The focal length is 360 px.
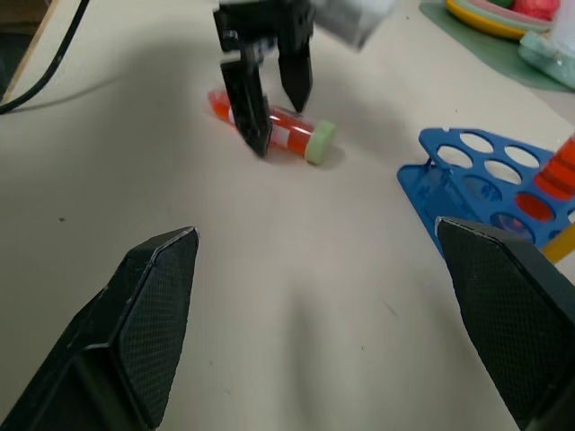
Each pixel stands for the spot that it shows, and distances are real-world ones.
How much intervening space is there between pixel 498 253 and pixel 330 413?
0.402 feet

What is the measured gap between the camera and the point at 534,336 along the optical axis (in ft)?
0.206

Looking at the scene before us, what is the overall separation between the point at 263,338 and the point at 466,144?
0.781 feet

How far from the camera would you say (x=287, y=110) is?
286 mm

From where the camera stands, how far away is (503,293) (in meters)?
0.071

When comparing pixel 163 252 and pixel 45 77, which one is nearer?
pixel 163 252

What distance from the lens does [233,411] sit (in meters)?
0.153

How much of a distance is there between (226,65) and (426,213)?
0.175 m

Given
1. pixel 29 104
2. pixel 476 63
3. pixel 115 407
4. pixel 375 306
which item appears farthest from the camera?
pixel 476 63

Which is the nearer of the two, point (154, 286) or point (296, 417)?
point (154, 286)

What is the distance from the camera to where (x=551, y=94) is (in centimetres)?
46.7

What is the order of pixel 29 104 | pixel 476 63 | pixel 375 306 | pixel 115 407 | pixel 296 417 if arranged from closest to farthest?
pixel 115 407
pixel 296 417
pixel 375 306
pixel 29 104
pixel 476 63

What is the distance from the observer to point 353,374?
0.574 feet

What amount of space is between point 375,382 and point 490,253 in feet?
0.404

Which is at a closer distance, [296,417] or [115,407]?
[115,407]

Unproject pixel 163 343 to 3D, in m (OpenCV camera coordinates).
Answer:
(-0.024, 0.026, 0.072)

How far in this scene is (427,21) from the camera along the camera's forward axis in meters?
0.599

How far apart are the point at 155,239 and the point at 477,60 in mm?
575

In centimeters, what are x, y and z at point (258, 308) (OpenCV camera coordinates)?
(-1.3, 5.1, 19.1)

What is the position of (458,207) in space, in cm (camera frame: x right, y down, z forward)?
(11.4, -0.4, 22.9)

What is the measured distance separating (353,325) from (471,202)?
0.110 meters

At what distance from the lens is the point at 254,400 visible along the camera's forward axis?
0.518 ft

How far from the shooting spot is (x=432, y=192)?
0.826 ft
